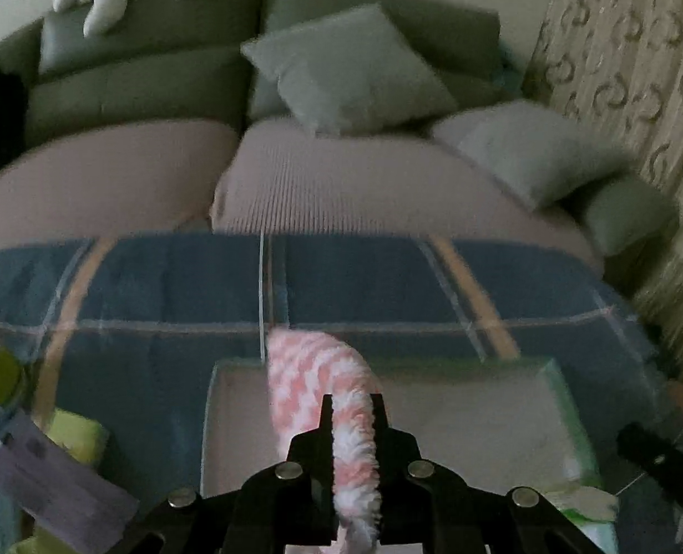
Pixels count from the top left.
1. Verify: the spot at pixel <360, 467> has smaller depth from the camera than the spot at pixel <292, 147>. Yes or no?
Yes
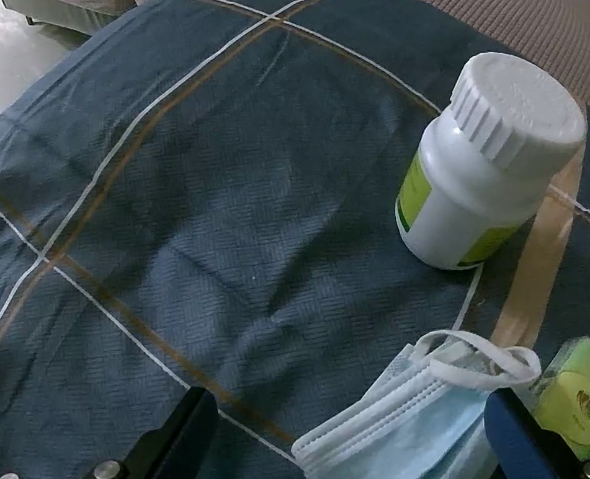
2. Verify: the spot at pixel <329, 324> has smaller depth from the camera than the spot at pixel <578, 195>. Yes or no?
Yes
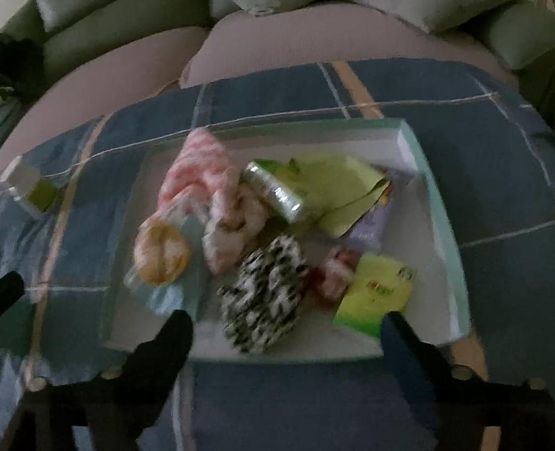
3. Verify: the spot at pixel <194, 311> has smaller depth from the camera than the spot at pixel <337, 26>. Yes or no?
Yes
